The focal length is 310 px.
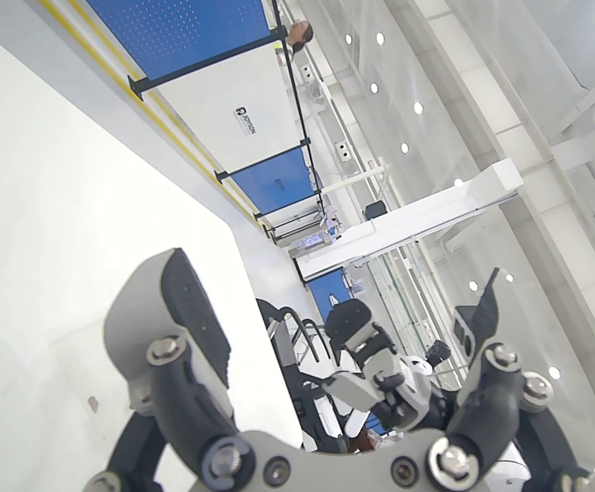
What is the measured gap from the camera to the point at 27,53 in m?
1.41

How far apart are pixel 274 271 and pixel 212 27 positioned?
298.2 cm

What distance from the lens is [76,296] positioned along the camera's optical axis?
11.40 inches

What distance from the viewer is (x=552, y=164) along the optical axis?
3.65 meters

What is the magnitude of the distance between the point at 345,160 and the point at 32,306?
6.22 metres

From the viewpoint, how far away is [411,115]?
5.37 metres

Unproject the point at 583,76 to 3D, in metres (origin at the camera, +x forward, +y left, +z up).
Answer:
(2.977, -3.268, 1.983)

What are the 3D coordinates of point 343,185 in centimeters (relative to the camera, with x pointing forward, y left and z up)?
(571.4, -87.7, 114.5)

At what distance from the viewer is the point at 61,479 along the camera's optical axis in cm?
20.6

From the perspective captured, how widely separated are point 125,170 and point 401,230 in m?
4.56

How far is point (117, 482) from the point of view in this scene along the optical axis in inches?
2.72

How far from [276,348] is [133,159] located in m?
0.94

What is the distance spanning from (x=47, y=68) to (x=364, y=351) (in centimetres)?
197.4

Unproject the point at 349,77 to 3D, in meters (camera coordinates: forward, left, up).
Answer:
(6.353, -1.080, 3.533)

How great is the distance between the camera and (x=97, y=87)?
1922mm

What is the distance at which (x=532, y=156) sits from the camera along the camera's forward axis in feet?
12.27

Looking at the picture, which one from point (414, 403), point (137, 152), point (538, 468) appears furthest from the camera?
point (137, 152)

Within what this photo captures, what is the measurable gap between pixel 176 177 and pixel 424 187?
16.203 ft

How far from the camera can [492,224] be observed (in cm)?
463.2

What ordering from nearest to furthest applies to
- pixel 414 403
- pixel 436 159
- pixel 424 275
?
pixel 414 403 → pixel 436 159 → pixel 424 275

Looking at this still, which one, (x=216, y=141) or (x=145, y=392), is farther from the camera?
(x=216, y=141)

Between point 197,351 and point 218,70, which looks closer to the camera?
point 197,351

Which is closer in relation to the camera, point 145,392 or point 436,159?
point 145,392
